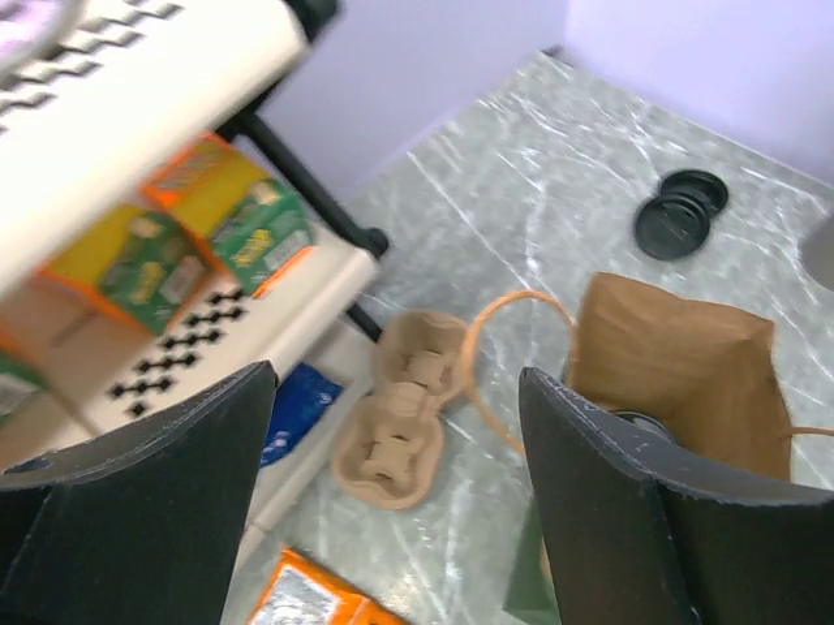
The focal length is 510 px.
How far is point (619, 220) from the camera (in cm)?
69.6
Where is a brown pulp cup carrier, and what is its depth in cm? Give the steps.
Position in the image: (388, 448)
Opposite edges: (370, 501), (438, 313)
Size in the image = sqrt((438 - 370)**2 + (501 - 313)**2) = 200 px
Physical size ~ 21.3 cm
Distance from the camera = focal length * physical size / size in the image = 510 * 21.3 / 200 = 54.3 cm
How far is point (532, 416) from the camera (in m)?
0.13
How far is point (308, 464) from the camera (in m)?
0.54
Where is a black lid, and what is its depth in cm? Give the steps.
Position in the image: (670, 224)
Opposite edges: (635, 227), (709, 227)
Size in the image = 709 - 635 = 74 px
Physical size ~ 9.0 cm
Distance from the camera = focal length * physical size / size in the image = 510 * 9.0 / 74 = 62.0 cm
